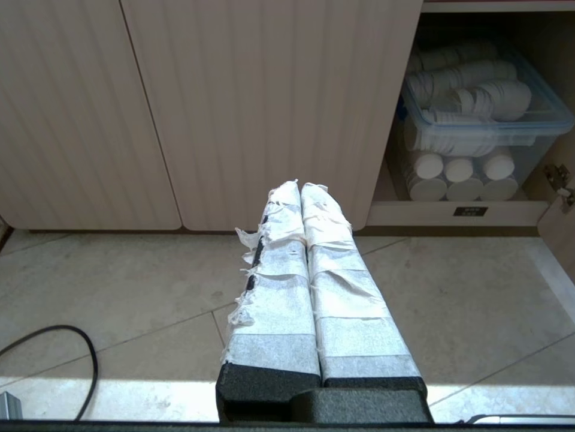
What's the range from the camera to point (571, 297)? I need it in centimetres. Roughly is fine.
Roughly 88 centimetres.
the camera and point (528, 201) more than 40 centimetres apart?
Yes.
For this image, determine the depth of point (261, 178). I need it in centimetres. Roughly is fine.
Roughly 80 centimetres.
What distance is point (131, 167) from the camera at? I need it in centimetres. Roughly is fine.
Roughly 77 centimetres.
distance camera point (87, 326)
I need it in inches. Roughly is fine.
Roughly 31 inches.
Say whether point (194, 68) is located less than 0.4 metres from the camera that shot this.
No.
